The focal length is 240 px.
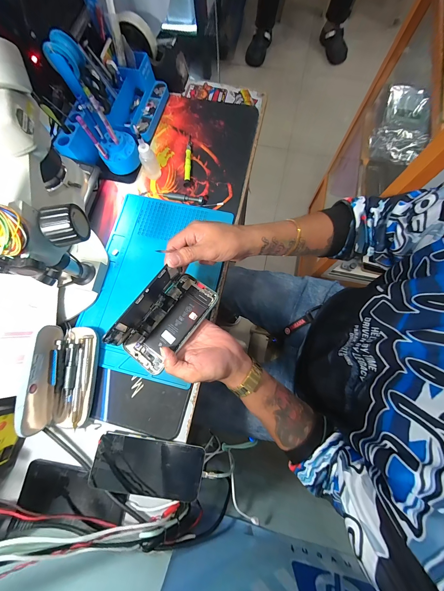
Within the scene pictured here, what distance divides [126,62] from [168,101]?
10.0 cm

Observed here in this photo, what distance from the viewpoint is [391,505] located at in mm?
219

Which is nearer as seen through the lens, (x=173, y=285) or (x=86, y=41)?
(x=173, y=285)

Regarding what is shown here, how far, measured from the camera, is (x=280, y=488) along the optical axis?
23.90 inches

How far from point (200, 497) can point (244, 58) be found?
7.310ft

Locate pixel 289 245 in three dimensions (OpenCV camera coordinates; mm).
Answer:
(103, -76, 365)

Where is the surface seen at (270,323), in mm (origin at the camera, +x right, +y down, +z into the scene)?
(125, 71, 614)

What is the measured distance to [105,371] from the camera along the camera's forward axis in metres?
0.416

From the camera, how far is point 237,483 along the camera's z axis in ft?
1.888

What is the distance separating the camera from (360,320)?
0.359 meters

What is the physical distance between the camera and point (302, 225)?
1.206ft

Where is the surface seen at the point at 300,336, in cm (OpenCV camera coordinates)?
(18.4, 9.7, 55.9)

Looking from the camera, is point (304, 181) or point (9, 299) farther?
point (304, 181)

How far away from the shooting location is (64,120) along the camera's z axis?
461mm

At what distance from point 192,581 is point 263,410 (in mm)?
237

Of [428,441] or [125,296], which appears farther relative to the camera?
[125,296]

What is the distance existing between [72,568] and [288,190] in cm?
162.7

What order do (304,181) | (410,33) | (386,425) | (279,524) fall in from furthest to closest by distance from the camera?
1. (304,181)
2. (410,33)
3. (279,524)
4. (386,425)

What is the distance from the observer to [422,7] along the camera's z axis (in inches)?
19.95

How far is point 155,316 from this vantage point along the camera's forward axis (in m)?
0.364

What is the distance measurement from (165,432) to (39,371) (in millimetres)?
223

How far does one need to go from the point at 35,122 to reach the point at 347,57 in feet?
7.160

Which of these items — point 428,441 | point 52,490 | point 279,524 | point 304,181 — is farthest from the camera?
point 304,181
